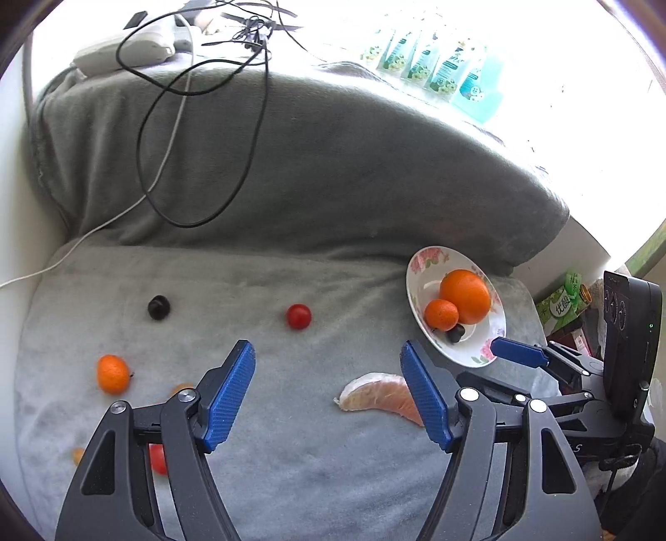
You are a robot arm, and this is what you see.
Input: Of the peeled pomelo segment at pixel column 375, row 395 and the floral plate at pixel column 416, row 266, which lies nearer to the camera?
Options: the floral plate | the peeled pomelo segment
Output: the peeled pomelo segment
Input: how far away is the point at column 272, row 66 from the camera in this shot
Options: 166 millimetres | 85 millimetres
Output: 166 millimetres
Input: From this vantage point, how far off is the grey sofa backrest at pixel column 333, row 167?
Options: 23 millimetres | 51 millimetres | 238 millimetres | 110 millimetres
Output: 238 millimetres
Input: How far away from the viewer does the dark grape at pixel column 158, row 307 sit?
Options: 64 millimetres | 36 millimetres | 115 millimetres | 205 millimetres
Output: 205 millimetres
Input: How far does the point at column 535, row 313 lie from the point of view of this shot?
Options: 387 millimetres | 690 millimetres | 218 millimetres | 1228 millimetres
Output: 387 millimetres
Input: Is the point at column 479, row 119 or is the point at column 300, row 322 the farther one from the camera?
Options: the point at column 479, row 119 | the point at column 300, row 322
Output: the point at column 479, row 119
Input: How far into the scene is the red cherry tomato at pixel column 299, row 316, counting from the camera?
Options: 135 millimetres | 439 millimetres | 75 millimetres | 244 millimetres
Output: 244 millimetres
